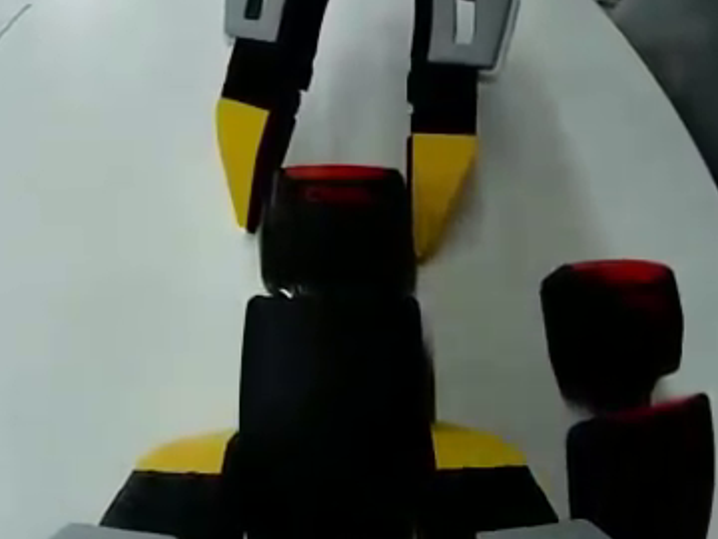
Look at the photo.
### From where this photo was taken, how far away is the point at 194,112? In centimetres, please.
19.1 centimetres

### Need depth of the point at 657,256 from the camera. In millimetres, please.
165 millimetres

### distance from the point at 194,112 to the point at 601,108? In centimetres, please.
23.0 centimetres

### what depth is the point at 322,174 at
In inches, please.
5.4 inches

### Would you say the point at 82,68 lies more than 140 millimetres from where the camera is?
Yes

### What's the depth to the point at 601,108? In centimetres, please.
20.8 centimetres

